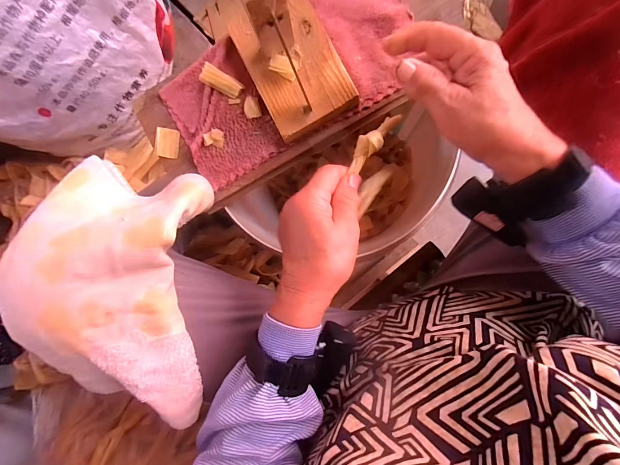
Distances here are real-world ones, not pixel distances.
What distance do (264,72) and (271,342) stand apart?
0.273 meters

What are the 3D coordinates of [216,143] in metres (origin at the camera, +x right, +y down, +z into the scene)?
(-0.106, -0.100, 0.368)

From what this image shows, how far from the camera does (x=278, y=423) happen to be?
0.258m

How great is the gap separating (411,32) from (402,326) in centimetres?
25.7

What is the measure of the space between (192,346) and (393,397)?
0.621 ft

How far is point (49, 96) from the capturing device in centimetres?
48.6

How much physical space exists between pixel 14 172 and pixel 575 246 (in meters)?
0.911

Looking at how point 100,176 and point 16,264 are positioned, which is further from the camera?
point 100,176

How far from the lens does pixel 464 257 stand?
390mm

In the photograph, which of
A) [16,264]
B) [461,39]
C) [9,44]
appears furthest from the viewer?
[9,44]

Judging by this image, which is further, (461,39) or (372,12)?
(372,12)

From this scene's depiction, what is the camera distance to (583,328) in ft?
0.953

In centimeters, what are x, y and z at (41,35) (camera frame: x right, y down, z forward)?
(-35.5, -26.0, 43.4)

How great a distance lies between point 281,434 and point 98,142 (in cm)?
61.3

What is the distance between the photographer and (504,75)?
23.5cm

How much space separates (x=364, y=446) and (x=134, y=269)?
227 mm

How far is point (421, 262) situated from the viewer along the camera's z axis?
1.522ft

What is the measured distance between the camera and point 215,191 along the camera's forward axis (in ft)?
1.208

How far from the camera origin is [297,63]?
1.122 feet

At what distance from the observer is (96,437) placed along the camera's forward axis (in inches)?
20.26

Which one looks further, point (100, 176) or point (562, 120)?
point (100, 176)

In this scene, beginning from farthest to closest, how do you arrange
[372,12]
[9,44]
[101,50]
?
[101,50], [9,44], [372,12]

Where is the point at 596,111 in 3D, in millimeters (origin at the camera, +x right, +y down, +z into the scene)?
(245, -103, 277)
